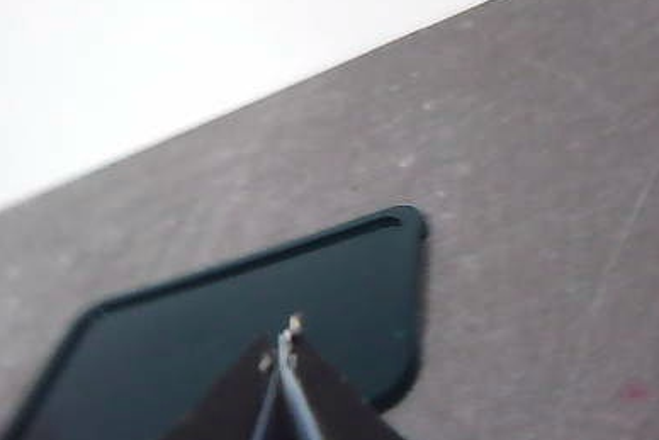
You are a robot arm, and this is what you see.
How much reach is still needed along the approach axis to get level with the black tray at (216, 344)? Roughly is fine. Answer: Roughly 28 centimetres ahead of the tips.
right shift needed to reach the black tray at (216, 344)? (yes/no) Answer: No.
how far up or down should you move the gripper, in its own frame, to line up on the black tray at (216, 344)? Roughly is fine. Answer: Go 16 centimetres down.
